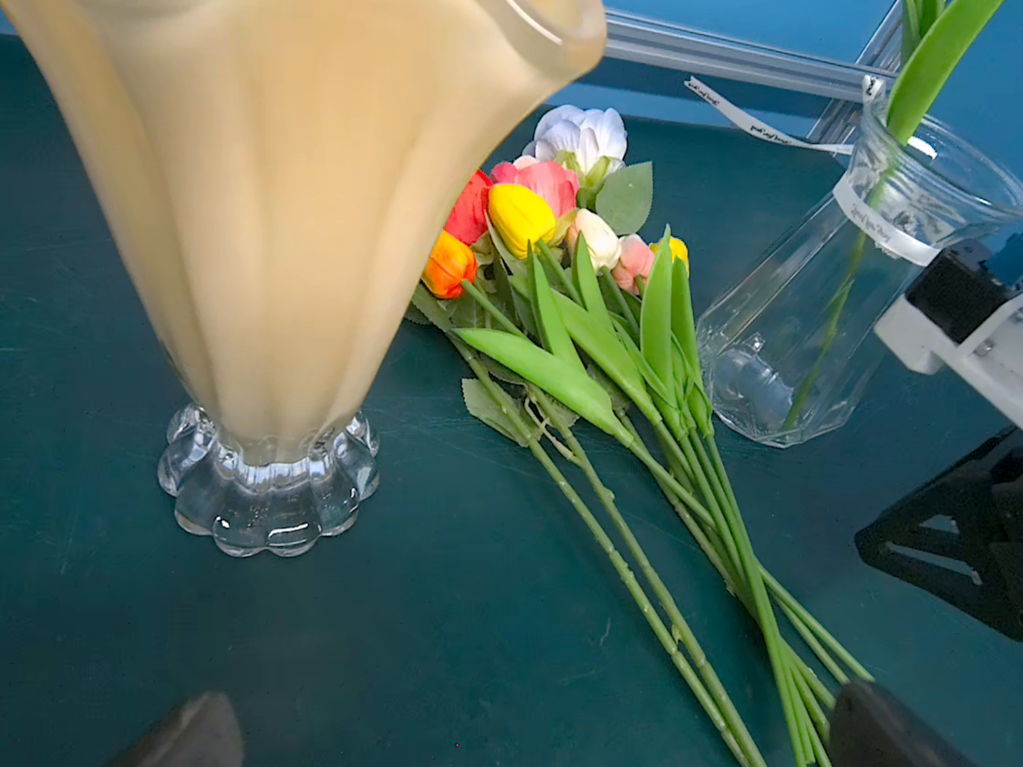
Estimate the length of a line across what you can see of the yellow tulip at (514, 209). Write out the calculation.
True span ≈ 4.0 cm
Edges: (495, 185), (539, 240)
Apparent span = √((539 − 495)² + (240 − 185)²) = 70 px
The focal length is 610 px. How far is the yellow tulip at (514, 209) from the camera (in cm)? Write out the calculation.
Depth = focal length × true span ÷ apparent span = 610 × 4.0 ÷ 70 = 34.9 cm
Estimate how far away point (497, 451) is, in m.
0.313
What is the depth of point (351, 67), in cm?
10.8
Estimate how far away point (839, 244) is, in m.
0.319
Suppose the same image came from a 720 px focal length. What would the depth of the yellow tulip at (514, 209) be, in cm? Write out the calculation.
Depth = focal length × true span ÷ apparent span = 720 × 4.0 ÷ 70 = 41.1 cm
